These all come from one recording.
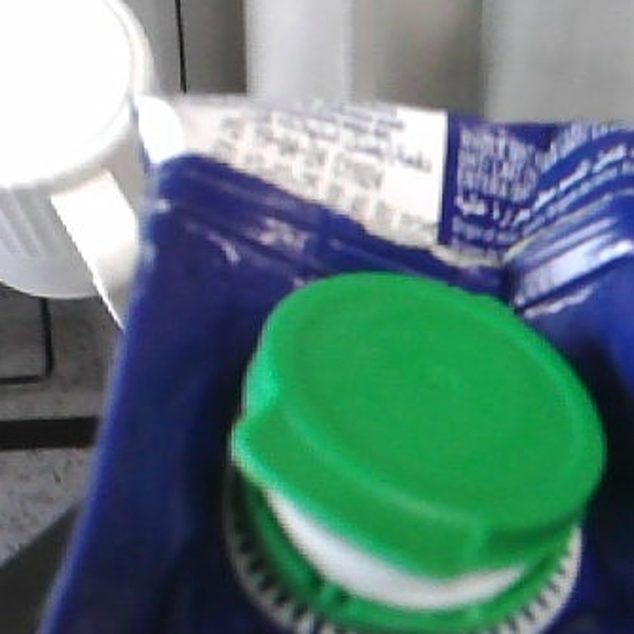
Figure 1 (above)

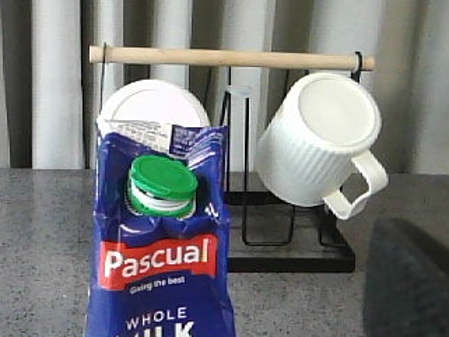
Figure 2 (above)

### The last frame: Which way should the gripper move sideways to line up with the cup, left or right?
right

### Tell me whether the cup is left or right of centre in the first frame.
left

